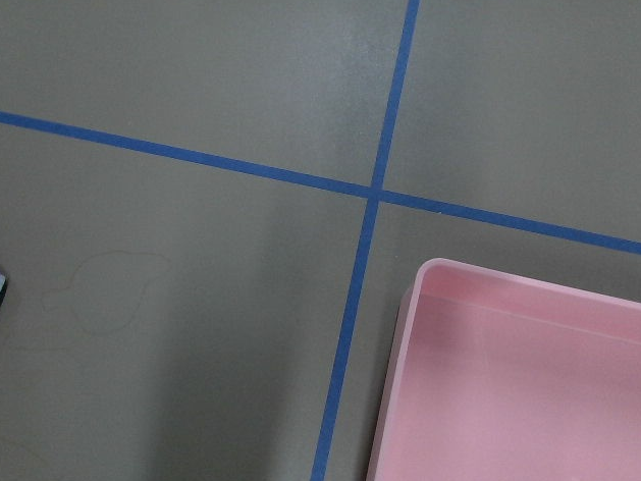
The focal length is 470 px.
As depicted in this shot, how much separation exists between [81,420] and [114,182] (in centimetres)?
19.4

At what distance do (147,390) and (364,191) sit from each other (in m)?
0.239

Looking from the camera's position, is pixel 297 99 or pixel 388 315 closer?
pixel 388 315

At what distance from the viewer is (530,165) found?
16.05 inches

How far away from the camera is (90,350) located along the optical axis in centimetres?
37.8

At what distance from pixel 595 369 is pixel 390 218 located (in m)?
0.201

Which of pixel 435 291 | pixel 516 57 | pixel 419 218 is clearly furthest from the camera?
pixel 516 57

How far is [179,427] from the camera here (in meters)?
0.367

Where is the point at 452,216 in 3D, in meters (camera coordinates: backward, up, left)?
(-0.399, 0.020, -0.112)

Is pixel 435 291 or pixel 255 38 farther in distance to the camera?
pixel 255 38

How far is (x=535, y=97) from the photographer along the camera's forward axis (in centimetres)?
42.0

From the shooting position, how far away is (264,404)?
0.370m

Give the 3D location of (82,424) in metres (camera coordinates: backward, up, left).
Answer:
(-0.368, -0.144, 0.186)

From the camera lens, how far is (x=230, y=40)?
430 millimetres

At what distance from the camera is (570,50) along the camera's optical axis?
1.406ft

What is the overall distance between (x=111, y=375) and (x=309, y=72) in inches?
12.04

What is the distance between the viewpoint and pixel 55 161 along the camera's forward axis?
40.8 cm

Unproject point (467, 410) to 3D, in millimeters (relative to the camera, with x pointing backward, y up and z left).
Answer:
(-368, -132, -114)

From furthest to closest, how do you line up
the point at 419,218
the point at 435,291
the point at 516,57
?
the point at 516,57 → the point at 419,218 → the point at 435,291

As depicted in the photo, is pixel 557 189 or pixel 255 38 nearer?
pixel 557 189

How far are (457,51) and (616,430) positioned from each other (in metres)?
0.342

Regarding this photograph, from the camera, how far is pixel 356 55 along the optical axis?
16.82 inches

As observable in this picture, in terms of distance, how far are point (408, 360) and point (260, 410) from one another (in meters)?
0.123
